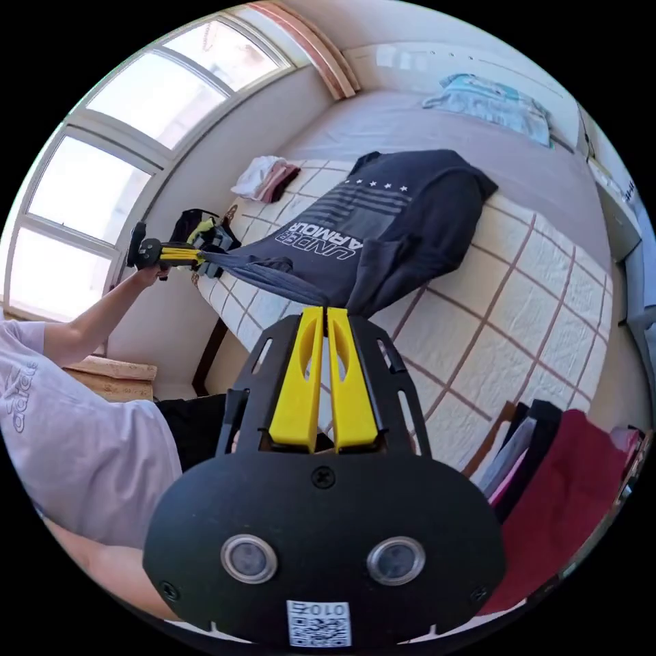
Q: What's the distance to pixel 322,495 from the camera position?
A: 40 millimeters.
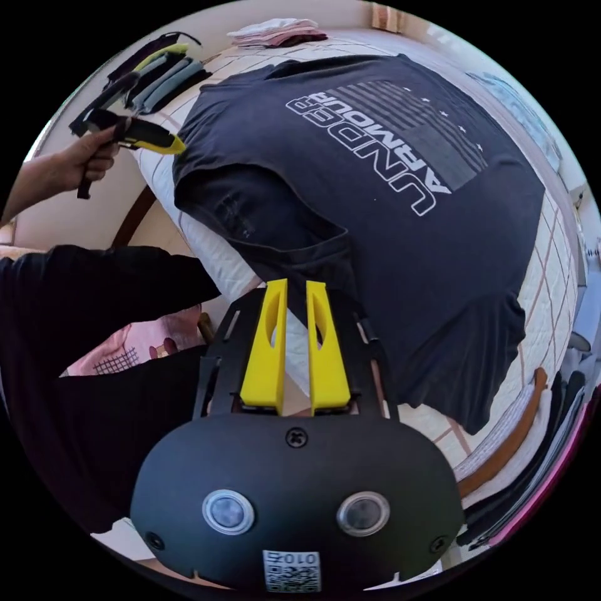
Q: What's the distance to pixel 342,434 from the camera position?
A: 46 millimeters.
